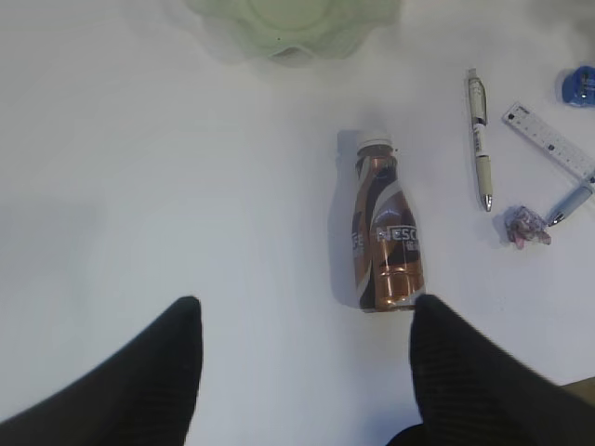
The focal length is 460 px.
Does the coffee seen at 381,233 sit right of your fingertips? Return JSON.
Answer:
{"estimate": true}
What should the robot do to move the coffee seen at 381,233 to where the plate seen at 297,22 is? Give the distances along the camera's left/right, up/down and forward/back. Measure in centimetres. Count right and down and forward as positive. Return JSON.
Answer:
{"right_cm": -7.1, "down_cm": -21.4, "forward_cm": 9.2}
